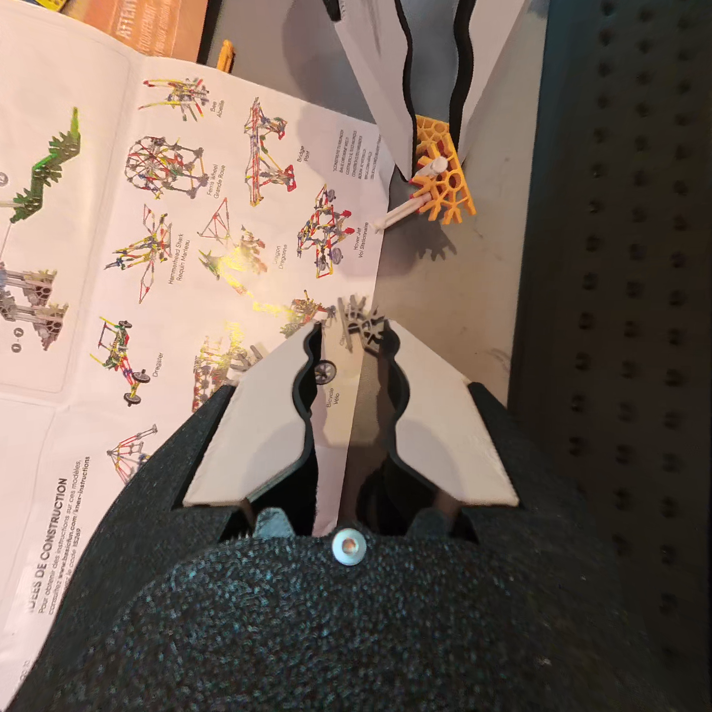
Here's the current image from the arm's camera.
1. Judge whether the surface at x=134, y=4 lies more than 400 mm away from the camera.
nope
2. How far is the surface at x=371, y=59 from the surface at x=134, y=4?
roughly 157 mm
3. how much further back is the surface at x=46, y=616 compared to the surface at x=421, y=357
Close to 33 mm.
